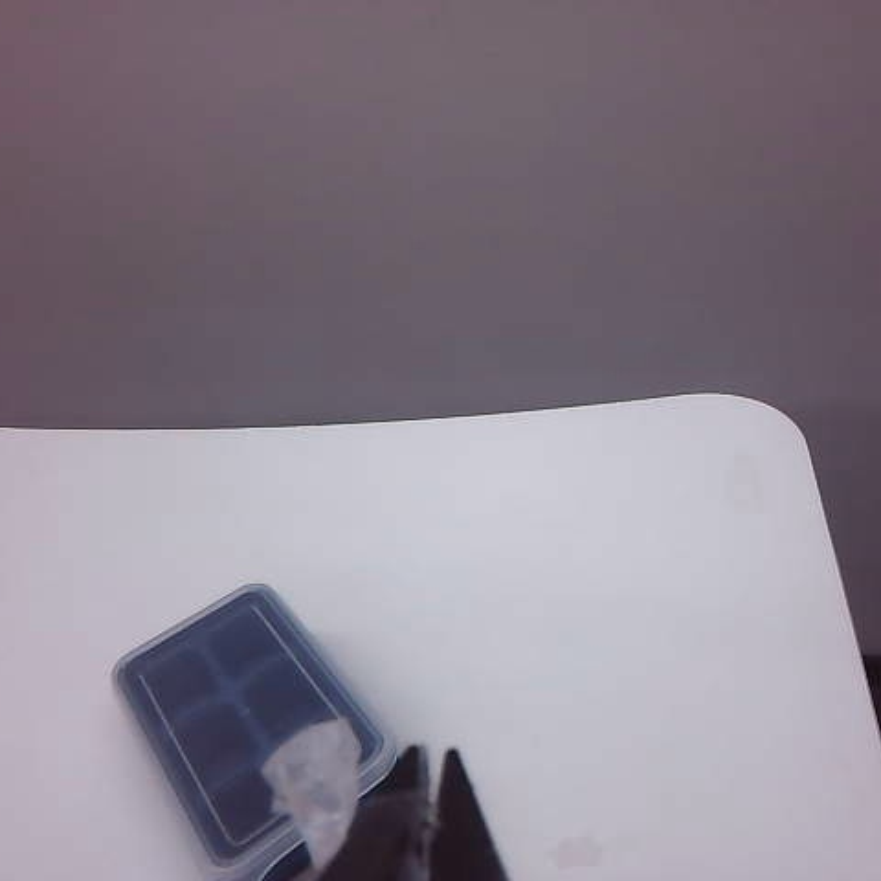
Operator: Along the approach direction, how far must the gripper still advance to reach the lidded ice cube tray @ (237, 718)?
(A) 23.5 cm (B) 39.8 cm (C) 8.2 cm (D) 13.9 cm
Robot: (D) 13.9 cm
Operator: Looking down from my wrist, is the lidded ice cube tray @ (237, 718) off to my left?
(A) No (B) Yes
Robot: (B) Yes
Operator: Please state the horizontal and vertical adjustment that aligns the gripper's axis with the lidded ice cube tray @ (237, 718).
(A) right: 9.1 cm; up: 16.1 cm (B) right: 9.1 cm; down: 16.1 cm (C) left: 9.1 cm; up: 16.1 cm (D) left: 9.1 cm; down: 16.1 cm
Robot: (D) left: 9.1 cm; down: 16.1 cm
